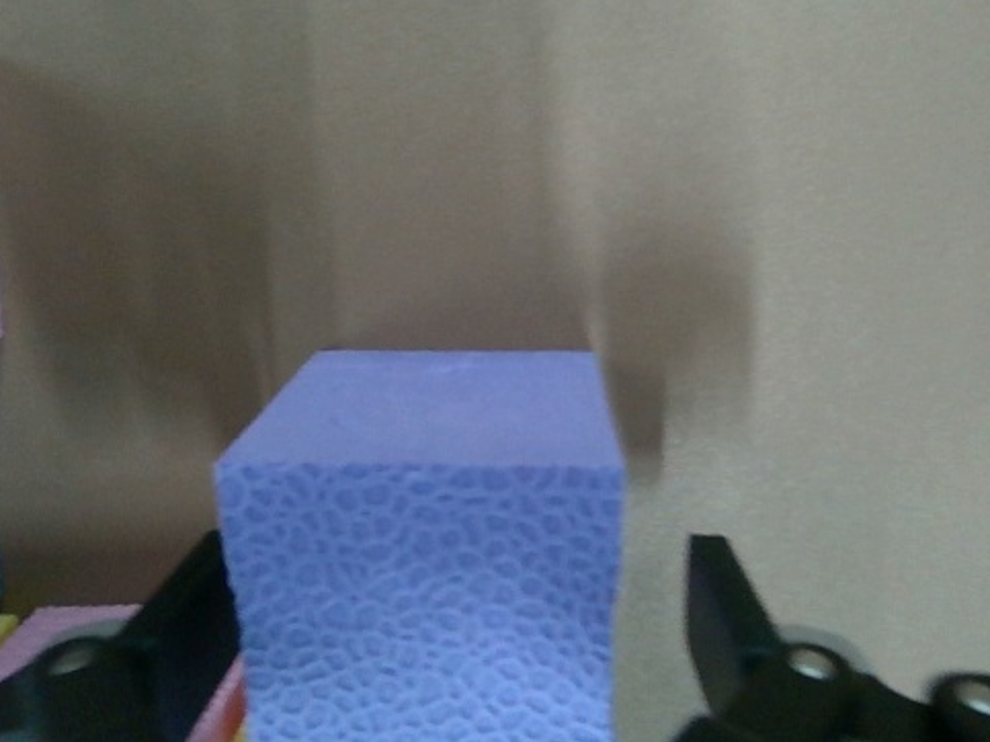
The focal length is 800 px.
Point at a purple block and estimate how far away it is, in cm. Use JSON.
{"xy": [421, 505], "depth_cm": 11.7}
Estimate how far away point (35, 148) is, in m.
0.165
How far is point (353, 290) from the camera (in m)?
0.170
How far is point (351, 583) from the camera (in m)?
0.121
